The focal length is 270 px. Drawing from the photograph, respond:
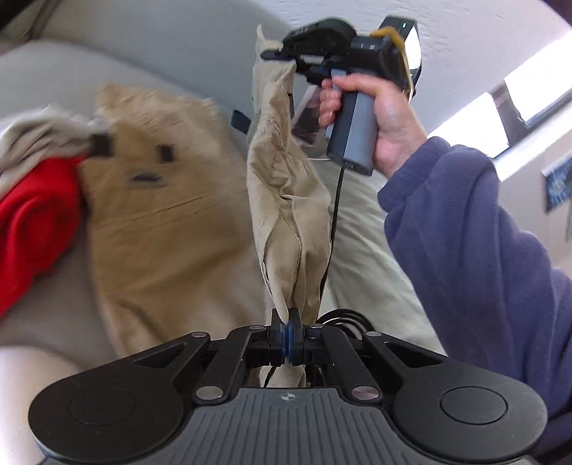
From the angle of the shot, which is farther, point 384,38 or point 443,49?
point 443,49

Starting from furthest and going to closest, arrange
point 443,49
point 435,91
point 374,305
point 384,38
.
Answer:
1. point 435,91
2. point 443,49
3. point 374,305
4. point 384,38

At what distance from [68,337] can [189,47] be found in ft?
1.982

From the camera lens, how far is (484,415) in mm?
42

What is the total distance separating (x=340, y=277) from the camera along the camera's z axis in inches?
17.51

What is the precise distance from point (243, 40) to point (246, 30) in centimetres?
2.6

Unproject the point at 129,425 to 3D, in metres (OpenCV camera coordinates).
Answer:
(-0.036, 0.039, 0.042)

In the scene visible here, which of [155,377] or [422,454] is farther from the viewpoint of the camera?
[155,377]

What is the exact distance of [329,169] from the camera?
0.625m

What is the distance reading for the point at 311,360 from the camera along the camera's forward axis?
100mm

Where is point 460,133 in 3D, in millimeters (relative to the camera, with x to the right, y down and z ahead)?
(756, -520, 930)

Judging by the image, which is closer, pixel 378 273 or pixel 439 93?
pixel 378 273

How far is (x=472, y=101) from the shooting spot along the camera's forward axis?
689 mm

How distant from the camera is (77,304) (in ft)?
0.538

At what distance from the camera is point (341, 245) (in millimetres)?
487

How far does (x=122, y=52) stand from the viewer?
14.71 inches

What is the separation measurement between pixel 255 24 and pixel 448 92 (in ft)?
2.168

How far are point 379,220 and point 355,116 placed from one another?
1.002 ft

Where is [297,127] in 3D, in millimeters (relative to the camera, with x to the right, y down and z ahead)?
(17, -302, 605)

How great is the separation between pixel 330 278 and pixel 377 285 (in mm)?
85

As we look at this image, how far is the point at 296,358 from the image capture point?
101 millimetres

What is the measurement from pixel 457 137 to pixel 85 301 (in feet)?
4.345

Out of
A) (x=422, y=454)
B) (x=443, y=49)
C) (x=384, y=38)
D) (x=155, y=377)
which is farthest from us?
(x=443, y=49)
